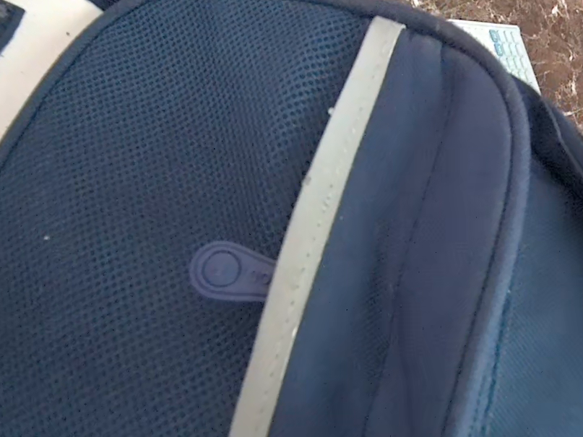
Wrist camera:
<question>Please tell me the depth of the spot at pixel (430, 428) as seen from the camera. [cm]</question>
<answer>8.4</answer>
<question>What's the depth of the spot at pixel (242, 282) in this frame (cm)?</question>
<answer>13.0</answer>
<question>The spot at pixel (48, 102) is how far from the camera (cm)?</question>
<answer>16.9</answer>
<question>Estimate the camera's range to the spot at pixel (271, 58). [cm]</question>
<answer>15.3</answer>
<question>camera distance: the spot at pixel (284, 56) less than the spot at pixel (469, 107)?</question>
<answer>no</answer>
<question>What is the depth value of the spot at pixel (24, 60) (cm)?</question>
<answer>20.5</answer>
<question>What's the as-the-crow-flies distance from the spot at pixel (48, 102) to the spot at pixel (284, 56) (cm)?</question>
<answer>6.9</answer>
